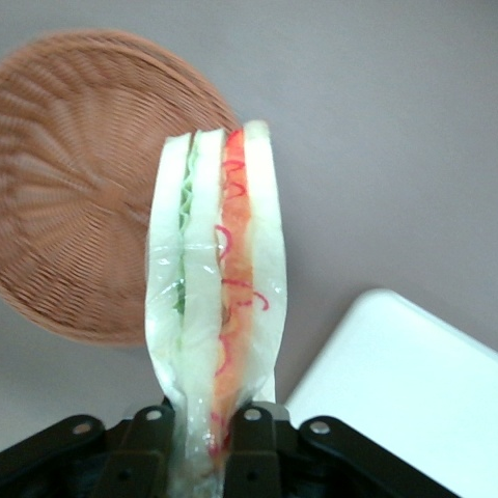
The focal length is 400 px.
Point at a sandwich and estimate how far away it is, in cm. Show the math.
Pixel: (216, 311)
Edges: (145, 309), (285, 309)
Size in the image = 285 - 145 = 140 px
Real size ≈ 4.7 cm
Distance from the camera = focal length × real size / size in the image = 400 × 4.7 / 140 = 13.4 cm
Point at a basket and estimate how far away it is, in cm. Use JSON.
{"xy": [65, 182], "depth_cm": 41.3}
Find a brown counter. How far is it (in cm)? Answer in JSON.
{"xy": [430, 135], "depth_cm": 40.1}
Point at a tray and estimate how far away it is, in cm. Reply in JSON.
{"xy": [449, 404], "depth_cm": 45.9}
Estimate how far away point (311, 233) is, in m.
0.43
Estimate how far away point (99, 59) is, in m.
0.36
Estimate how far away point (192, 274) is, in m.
0.14
